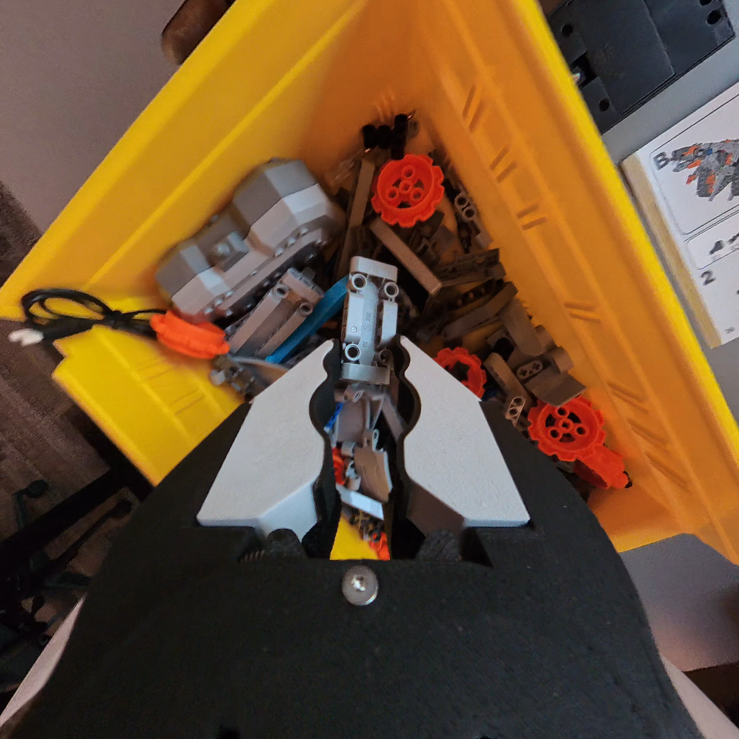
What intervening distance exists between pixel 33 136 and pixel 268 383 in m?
0.228

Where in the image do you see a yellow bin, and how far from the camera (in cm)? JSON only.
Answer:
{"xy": [280, 100], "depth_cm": 11.8}

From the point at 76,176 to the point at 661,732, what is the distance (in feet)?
1.115

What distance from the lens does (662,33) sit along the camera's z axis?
0.437ft

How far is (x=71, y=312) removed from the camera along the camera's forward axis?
0.147 m

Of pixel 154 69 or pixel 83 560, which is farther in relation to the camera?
pixel 83 560

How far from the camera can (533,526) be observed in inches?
2.45

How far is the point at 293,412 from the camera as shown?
9.1 centimetres

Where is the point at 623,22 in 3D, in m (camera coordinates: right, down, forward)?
(0.110, -0.150, 0.134)

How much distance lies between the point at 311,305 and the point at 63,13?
228 mm

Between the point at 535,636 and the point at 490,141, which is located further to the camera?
the point at 490,141

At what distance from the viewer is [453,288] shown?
194mm

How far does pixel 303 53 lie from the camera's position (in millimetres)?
107

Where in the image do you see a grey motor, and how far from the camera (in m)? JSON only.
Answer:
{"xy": [248, 236], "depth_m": 0.145}

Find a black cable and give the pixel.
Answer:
[68,311]

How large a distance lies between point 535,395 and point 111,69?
324mm

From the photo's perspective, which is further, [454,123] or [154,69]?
[154,69]

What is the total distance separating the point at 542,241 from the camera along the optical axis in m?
0.132

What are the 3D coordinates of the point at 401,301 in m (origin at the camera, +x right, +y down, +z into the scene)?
(0.018, -0.039, 0.180)

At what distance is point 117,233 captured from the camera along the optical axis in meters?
0.132
